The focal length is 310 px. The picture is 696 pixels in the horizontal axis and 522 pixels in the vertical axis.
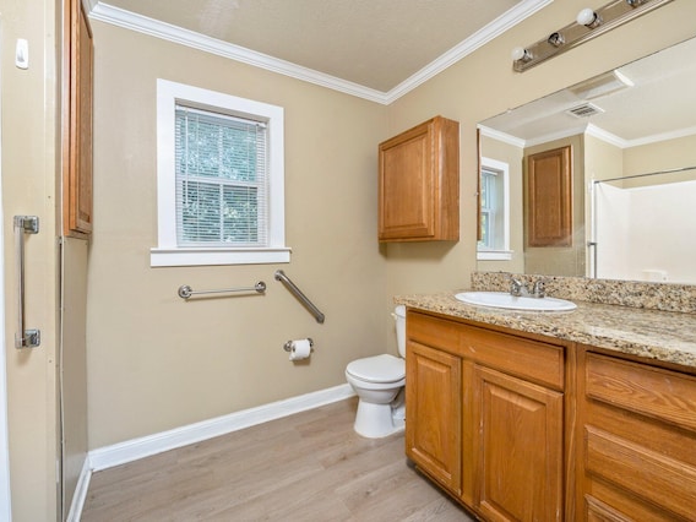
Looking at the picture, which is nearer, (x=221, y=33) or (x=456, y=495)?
(x=456, y=495)

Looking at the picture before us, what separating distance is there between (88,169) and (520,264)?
226 cm

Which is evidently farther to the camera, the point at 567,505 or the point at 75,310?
the point at 75,310

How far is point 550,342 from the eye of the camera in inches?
39.8

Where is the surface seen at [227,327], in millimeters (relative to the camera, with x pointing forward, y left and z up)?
(2029, 779, -431)

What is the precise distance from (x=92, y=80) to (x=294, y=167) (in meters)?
1.15

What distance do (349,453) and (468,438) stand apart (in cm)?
81

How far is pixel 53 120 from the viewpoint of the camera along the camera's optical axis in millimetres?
1056

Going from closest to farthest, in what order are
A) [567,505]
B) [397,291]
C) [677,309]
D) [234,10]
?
[567,505], [677,309], [234,10], [397,291]

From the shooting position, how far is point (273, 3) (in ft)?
5.41

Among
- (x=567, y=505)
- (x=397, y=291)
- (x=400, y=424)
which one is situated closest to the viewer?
(x=567, y=505)

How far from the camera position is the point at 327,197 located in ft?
7.84

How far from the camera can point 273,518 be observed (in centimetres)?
137

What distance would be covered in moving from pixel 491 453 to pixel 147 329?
1841 millimetres

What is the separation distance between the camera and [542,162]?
5.41 ft

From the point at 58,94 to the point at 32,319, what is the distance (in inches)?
30.3

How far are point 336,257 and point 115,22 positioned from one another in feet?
6.15

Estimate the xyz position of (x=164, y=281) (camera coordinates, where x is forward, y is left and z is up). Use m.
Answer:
(1.85, 1.08, -0.12)

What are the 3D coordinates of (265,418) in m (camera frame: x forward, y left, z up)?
(2.14, 0.56, -1.07)

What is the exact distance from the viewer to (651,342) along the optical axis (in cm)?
79

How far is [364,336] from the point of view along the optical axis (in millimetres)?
2590

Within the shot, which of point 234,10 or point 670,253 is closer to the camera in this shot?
point 670,253

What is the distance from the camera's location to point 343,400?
2.46 m
